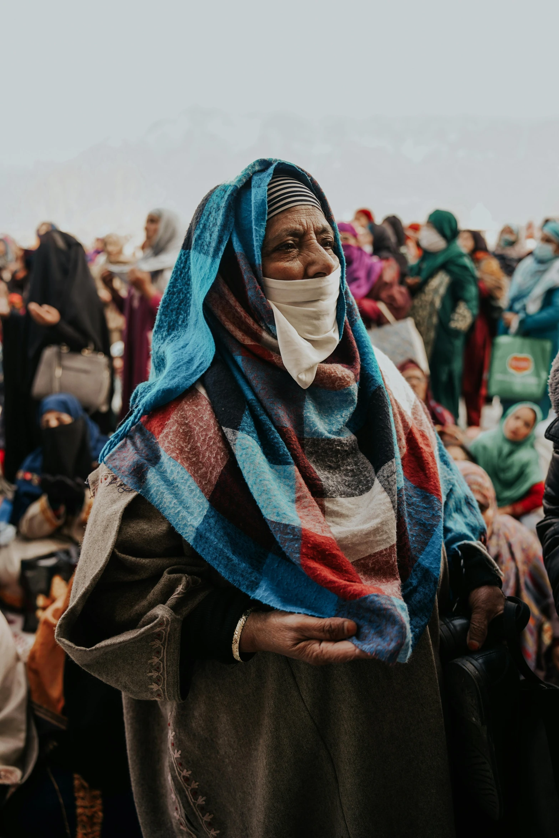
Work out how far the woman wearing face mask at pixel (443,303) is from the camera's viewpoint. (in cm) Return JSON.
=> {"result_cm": 409}
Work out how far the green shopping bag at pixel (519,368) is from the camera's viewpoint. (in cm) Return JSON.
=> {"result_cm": 391}
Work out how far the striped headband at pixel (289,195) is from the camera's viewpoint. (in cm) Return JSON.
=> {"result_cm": 159}
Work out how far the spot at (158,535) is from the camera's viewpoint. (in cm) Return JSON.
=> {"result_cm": 150}
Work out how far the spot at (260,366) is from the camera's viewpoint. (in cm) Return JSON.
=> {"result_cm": 155}
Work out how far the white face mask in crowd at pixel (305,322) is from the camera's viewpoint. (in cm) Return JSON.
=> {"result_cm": 157}
